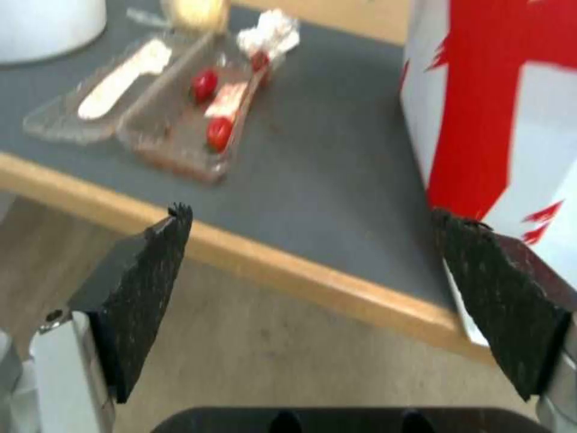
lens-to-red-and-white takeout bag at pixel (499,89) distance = 156 mm
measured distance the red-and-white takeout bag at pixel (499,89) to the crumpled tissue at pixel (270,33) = 301 mm
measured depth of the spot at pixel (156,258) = 96 mm
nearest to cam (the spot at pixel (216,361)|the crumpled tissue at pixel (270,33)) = The crumpled tissue at pixel (270,33)
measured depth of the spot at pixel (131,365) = 81 mm
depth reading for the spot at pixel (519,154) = 152 mm
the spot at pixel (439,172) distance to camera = 215 mm
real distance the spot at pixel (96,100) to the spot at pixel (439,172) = 330 mm
